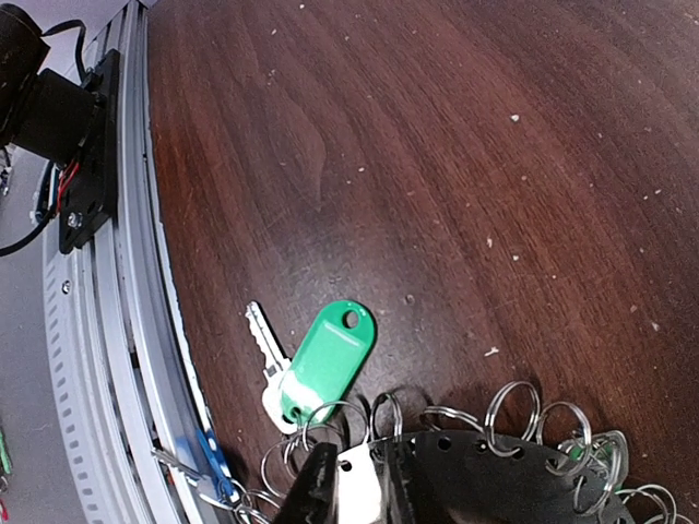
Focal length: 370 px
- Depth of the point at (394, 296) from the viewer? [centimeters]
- Around 12.3 cm.
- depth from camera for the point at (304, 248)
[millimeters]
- It's about 141 mm away.
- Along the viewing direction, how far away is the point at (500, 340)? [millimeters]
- 107 mm, roughly.
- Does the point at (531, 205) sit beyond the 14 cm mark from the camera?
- no
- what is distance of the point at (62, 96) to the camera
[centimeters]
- Estimated at 18.8 cm.
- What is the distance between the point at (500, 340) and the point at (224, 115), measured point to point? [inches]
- Somewhere around 6.6 in.
